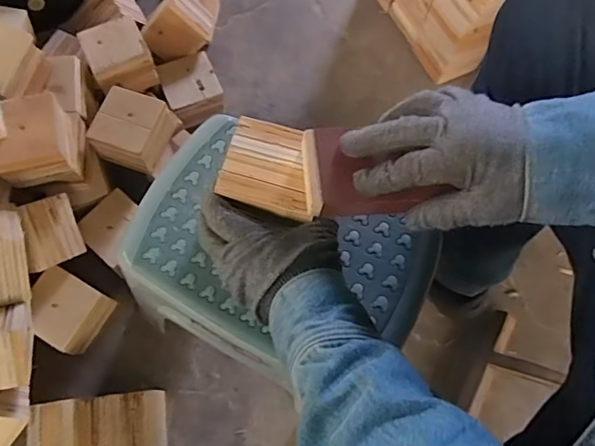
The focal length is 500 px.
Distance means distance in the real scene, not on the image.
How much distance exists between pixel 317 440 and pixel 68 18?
0.86 metres

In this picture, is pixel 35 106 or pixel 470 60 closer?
pixel 35 106

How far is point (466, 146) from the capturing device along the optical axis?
1.239 ft

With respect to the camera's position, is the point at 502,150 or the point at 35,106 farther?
the point at 35,106

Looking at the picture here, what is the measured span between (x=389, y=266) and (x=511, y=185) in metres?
0.18

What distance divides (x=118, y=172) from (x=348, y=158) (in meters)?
0.50

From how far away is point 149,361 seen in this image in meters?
0.78

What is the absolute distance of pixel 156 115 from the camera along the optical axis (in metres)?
0.74

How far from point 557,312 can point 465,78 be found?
440mm

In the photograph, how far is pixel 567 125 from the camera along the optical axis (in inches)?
14.54

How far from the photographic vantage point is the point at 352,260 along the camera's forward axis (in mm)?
528

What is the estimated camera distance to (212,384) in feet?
2.55

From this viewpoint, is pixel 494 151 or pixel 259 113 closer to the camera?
pixel 494 151

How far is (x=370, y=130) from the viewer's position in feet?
1.35

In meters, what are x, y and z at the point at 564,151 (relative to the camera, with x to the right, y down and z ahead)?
(0.184, -0.051, 0.362)

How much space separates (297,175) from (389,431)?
22.7cm

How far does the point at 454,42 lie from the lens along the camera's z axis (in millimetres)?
888

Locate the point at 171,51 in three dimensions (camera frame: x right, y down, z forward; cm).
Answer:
(-22.4, -30.5, 86.6)

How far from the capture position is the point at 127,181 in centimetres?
80.6

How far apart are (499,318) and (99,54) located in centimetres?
74.5

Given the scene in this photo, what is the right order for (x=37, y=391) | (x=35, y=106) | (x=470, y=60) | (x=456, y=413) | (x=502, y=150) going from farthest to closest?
(x=470, y=60)
(x=37, y=391)
(x=35, y=106)
(x=502, y=150)
(x=456, y=413)

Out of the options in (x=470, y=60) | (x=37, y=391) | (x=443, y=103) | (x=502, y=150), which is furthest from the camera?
(x=470, y=60)

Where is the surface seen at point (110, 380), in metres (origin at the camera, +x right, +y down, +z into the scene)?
(-0.290, 0.243, 0.775)
